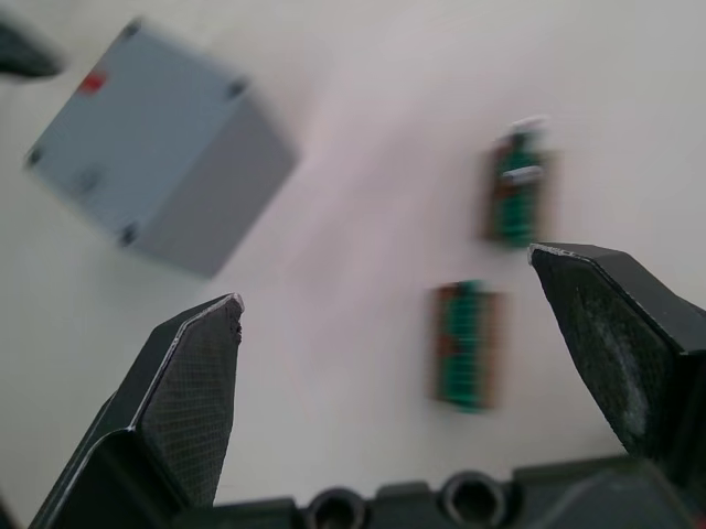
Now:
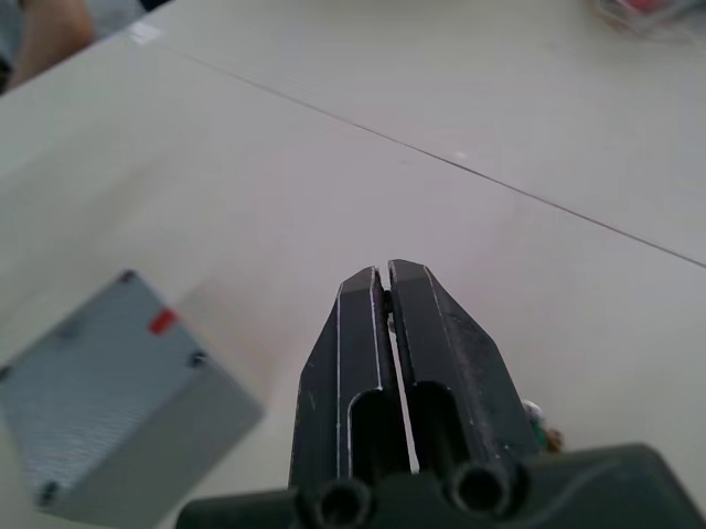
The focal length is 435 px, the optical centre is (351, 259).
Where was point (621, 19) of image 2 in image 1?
out of view
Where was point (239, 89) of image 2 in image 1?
out of view
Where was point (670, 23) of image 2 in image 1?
out of view
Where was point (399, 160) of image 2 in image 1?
out of view
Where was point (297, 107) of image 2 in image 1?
out of view
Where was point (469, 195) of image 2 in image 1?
out of view
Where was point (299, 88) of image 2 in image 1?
out of view
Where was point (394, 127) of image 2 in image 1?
out of view
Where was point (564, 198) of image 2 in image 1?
out of view
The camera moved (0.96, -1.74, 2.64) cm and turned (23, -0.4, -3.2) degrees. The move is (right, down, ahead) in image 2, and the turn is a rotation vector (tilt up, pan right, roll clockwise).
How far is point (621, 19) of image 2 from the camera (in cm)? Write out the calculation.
Same point in image 1: out of view, so can't triangulate
Estimated depth ≈ 35.4 cm
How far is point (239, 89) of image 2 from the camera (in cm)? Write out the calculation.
Same point in image 1: out of view, so can't triangulate
Estimated depth ≈ 37.6 cm
